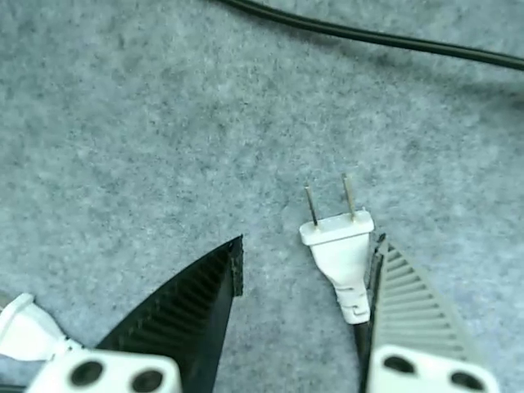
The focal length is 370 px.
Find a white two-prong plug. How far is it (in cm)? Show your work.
Location: (337, 239)
Edge pixels: (316, 264), (369, 236)
Size in the image = √((369 − 316)² + (264 − 236)²) = 60 px
Physical size ≈ 2.1 cm
Depth = focal length × physical size ÷ size in the image = 370 × 2.1 ÷ 60 = 12.9 cm
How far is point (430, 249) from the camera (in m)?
0.134
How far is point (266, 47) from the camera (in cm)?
12.5
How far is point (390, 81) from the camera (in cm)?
12.4
